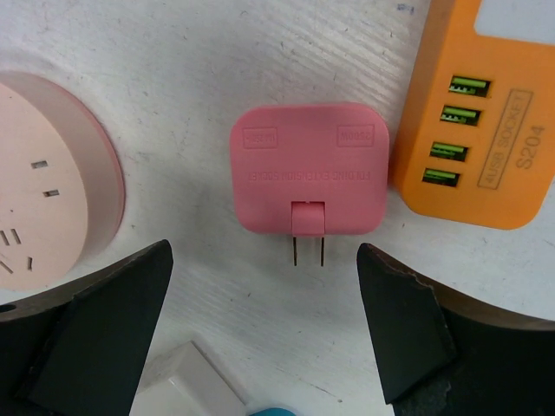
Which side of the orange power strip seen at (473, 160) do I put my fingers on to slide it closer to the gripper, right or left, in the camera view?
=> right
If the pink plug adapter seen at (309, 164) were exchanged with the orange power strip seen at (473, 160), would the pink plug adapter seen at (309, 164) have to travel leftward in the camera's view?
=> no
